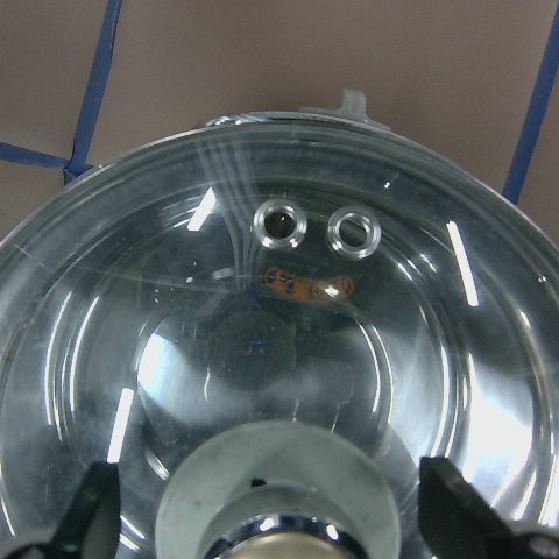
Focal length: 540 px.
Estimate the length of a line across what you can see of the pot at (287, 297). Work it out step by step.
Physical size ≈ 12.1 cm
Opposite edges: (223, 119), (225, 533)
Size in pixels = √((225 - 223)² + (533 - 119)²) = 414 px
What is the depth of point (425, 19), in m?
0.297
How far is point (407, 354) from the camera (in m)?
0.267
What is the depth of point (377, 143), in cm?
17.3
